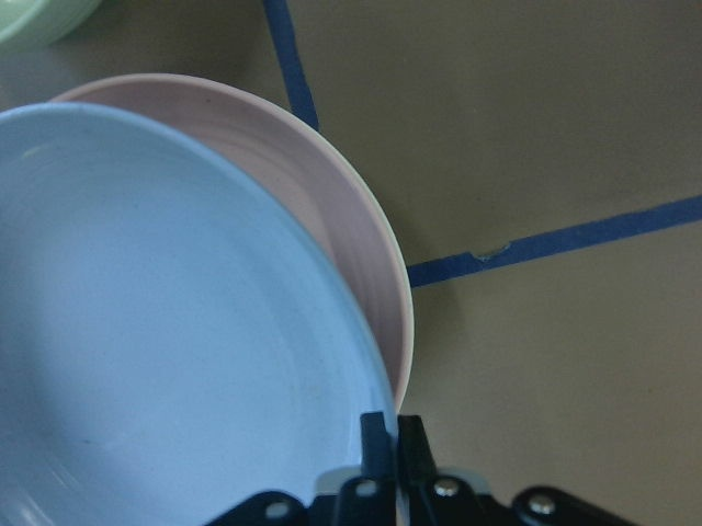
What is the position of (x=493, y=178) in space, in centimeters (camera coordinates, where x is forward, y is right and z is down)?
(20.7, 5.5, -3.3)

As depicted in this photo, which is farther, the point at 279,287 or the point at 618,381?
the point at 618,381

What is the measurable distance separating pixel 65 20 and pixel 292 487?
20.1cm

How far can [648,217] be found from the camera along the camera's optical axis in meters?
0.202

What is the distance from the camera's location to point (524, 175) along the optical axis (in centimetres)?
20.5

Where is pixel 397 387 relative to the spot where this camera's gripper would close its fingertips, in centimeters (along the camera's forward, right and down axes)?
(3.9, 0.5, -1.0)

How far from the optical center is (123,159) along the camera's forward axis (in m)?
0.168

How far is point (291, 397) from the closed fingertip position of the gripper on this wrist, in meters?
0.043

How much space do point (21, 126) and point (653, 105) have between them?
22.3 cm

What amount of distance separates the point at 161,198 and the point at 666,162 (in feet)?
0.625

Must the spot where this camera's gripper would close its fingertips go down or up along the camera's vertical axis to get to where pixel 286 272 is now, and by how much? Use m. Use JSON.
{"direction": "up", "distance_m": 0.056}

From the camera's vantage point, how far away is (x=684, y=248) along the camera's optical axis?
0.662ft

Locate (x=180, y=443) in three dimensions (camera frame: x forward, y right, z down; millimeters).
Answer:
(194, -68, 71)

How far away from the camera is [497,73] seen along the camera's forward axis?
0.658ft

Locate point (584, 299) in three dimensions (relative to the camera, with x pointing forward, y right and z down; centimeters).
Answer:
(21.1, 9.4, 1.7)

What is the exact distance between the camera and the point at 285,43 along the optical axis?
21.0 centimetres

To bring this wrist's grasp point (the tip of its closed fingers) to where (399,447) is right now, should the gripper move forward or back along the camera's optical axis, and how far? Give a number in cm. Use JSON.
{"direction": "back", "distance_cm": 2.0}

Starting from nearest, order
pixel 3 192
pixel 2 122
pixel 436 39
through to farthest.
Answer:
1. pixel 2 122
2. pixel 3 192
3. pixel 436 39

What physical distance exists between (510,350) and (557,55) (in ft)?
0.397

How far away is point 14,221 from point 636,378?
0.828 feet

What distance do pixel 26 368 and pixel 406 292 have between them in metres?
0.151

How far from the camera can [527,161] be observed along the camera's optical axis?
20.4 cm

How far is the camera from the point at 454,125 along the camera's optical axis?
206mm

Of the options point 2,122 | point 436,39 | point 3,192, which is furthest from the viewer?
point 436,39

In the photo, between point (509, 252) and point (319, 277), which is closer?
point (319, 277)

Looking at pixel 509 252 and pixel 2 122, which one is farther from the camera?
pixel 509 252

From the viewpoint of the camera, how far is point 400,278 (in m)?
0.192
